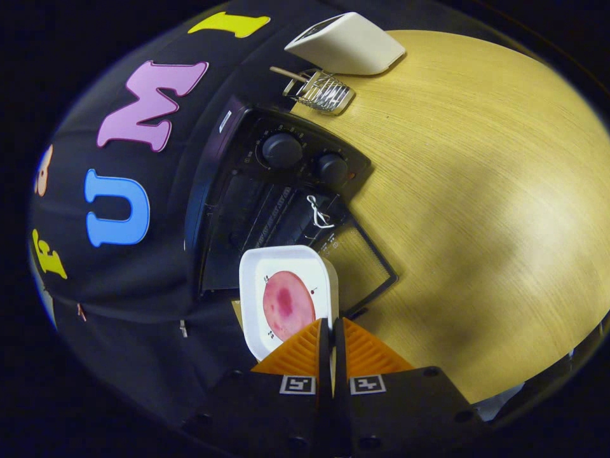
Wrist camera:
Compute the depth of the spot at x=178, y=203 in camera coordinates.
Approximately 68 centimetres
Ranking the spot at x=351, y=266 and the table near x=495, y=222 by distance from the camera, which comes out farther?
The spot at x=351, y=266
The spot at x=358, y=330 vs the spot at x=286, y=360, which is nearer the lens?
The spot at x=286, y=360
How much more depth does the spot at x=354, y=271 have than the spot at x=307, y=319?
Approximately 13 centimetres
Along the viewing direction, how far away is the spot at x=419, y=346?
Approximately 20 centimetres
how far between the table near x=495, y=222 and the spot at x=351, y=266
Approximately 21 centimetres
